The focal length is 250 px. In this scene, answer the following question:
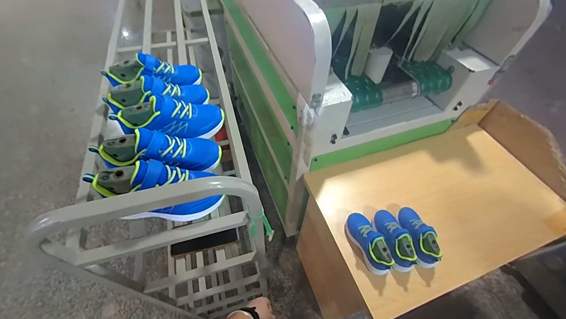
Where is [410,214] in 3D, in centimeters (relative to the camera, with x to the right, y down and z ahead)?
(38.1, 16.5, 73.9)

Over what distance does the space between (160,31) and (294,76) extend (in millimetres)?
932

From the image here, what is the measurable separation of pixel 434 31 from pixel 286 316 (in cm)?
133.6

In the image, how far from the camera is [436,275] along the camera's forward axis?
26.54 inches

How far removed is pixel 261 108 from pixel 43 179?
154.0 cm

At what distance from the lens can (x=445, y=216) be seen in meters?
0.80

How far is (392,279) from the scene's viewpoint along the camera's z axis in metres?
0.66

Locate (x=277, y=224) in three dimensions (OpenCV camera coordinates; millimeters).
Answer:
(-34, 382, 1457)

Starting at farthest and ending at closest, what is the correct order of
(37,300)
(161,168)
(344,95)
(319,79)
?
(37,300), (344,95), (319,79), (161,168)

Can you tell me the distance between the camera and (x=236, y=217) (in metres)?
0.42

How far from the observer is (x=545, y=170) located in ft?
2.89

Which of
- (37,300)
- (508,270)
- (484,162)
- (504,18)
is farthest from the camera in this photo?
(508,270)

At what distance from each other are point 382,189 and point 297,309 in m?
0.80

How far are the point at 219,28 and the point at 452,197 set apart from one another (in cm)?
144.0

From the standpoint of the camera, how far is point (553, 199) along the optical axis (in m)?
0.83

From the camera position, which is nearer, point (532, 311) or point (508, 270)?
point (532, 311)

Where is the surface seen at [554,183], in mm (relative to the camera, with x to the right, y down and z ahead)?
(947, 85, 862)

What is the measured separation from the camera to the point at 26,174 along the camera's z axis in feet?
5.15

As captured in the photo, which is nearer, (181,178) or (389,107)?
(181,178)

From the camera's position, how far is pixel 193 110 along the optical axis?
1.593 ft

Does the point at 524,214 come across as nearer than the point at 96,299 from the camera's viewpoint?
Yes

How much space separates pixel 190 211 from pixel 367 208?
0.58 m

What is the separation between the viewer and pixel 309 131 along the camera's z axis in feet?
2.23
